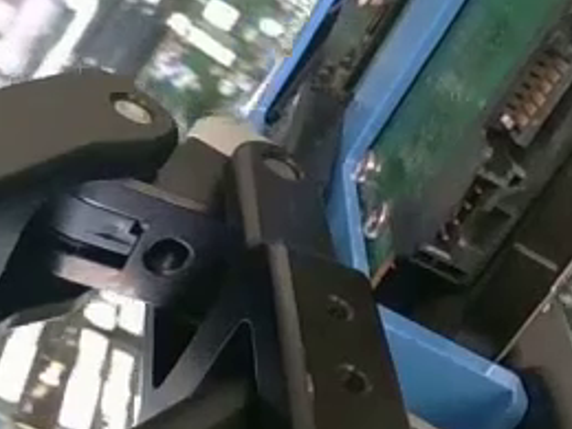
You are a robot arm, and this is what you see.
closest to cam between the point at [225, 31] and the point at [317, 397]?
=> the point at [317, 397]
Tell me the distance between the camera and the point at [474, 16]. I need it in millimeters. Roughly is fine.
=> ~126 millimeters
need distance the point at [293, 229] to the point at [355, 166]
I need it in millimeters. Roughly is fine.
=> ~32 millimeters
